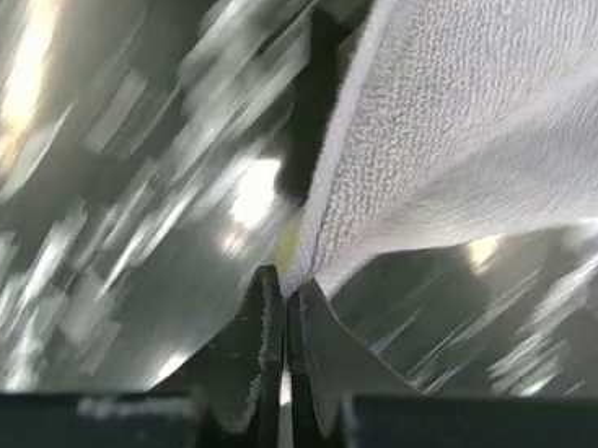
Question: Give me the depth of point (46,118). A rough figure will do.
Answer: I'd say 19 centimetres.

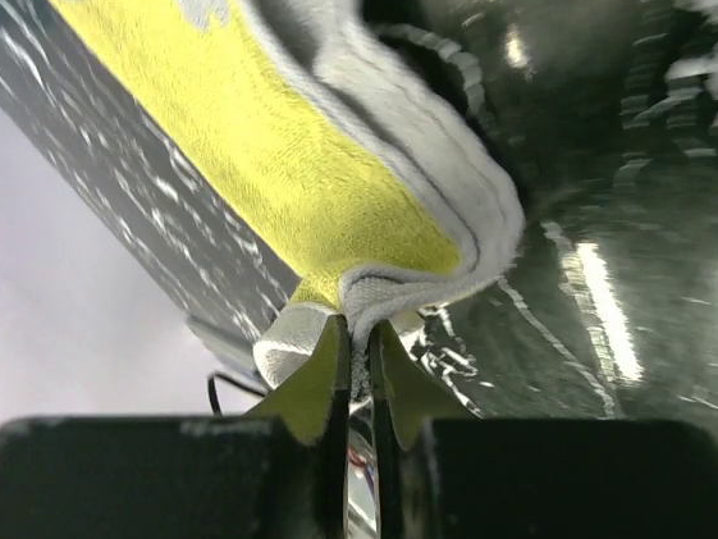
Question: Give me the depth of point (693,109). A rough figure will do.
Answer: I'd say 9 centimetres.

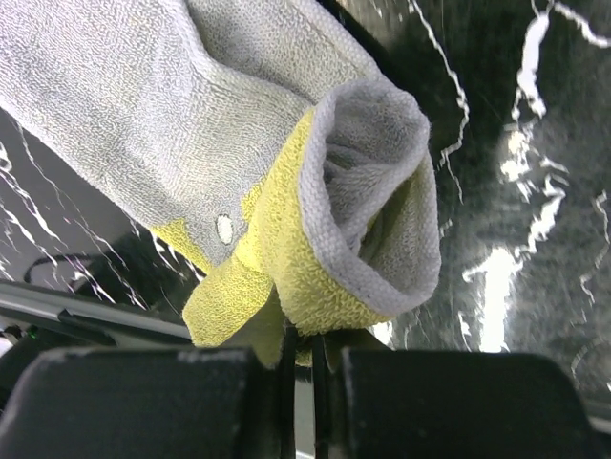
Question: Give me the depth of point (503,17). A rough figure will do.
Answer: I'd say 10 centimetres.

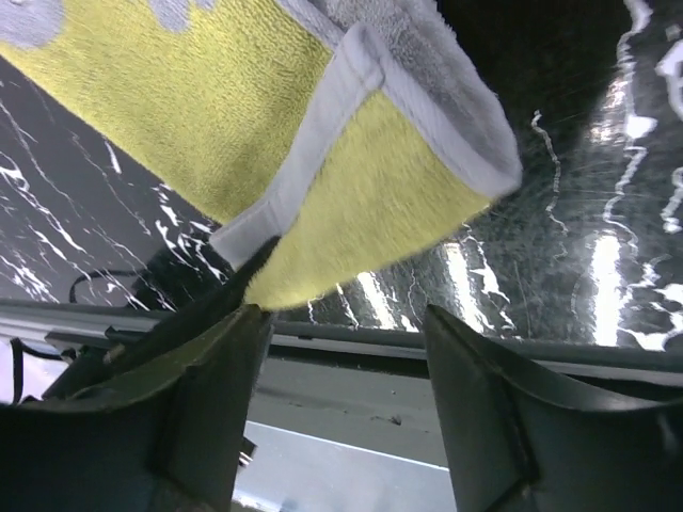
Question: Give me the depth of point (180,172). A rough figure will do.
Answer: I'd say 19 centimetres.

